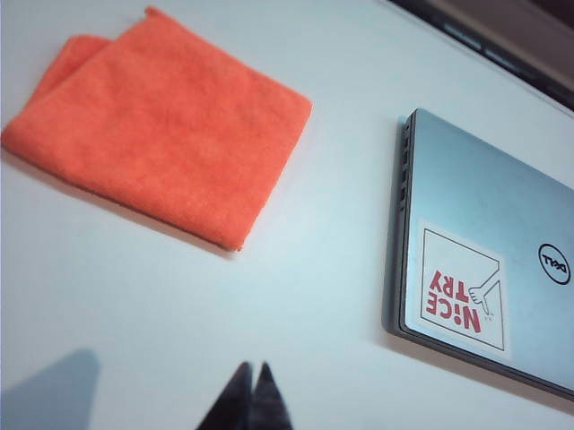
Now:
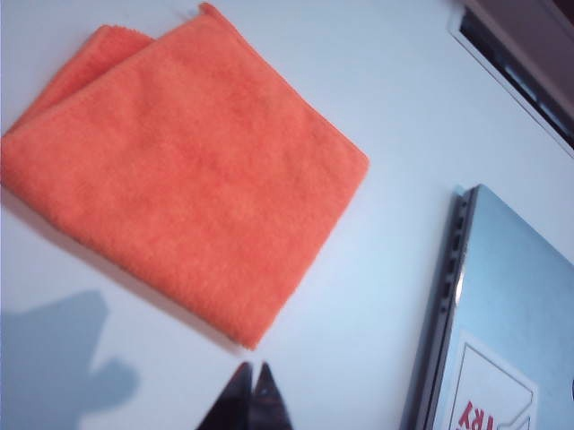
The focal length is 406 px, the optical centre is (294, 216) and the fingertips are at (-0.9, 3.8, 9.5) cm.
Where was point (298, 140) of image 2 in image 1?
[246, 94]
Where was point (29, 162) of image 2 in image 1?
[35, 134]
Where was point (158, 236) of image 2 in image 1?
[144, 175]
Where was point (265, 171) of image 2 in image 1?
[222, 120]
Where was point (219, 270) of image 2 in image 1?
[198, 193]
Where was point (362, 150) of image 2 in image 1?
[303, 94]
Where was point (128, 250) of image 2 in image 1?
[123, 186]
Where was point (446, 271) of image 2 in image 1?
[400, 181]
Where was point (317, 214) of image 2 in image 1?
[272, 146]
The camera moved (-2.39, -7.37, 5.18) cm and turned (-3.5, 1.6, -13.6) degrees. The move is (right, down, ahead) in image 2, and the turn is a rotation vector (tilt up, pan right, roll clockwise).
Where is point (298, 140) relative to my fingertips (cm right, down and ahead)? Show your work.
Same point in image 1: (246, 94)
Lens distortion: small
Corrected for the turn = (246, 94) rotated by (3.5, -1.6, 13.6) degrees = (267, 57)
Shift in y = 57 − 140 = -83 px
Pixels from centre = 57 − 216 = -159 px
Depth = (focal length × move down − pixels from centre × move ahead) ÷ shift = (406 × (-7.37) − (-159) × 5.18) ÷ (-83) = (-2992.22 − (-823.62)) ÷ (-83) = -2168.6 ÷ (-83) = 26.1 cm
Right of the camera = (x − centre x) × depth ÷ focal length = (298 − 294) × 26.1 ÷ 406 = 0.3 cm
Down from the camera = (y − centre y) × depth ÷ focal length = (140 − 216) × 26.1 ÷ 406 = -4.9 cm
From the fingertips = (right, down, depth) − fingertips = (0.3, -4.9, 26.1) − (-0.9, 3.8, 9.5) = (1.2, -8.7, 16.6) cm
Between the fingers? no
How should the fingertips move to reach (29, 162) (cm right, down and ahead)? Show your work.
Same point in image 1: (35, 134)
Lens distortion: small
Corrected for the turn = (35, 134) rotated by (3.5, -1.6, 13.6) degrees = (44, 44)
Shift in y = 44 − 162 = -118 px
Pixels from centre = 44 − 216 = -172 px
Depth = (focal length × move down − pixels from centre × move ahead) ÷ shift = (406 × (-7.37) − (-172) × 5.18) ÷ (-118) = (-2992.22 − (-890.96)) ÷ (-118) = -2101.26 ÷ (-118) = 17.8 cm
Right of the camera = (x − centre x) × depth ÷ focal length = (29 − 294) × 17.8 ÷ 406 = -11.6 cm
Down from the camera = (y − centre y) × depth ÷ focal length = (162 − 216) × 17.8 ÷ 406 = -2.4 cm
From the fingertips = (right, down, depth) − fingertips = (-11.6, -2.4, 17.8) − (-0.9, 3.8, 9.5) = (-10.7, -6.2, 8.3) cm
Between the fingers? no
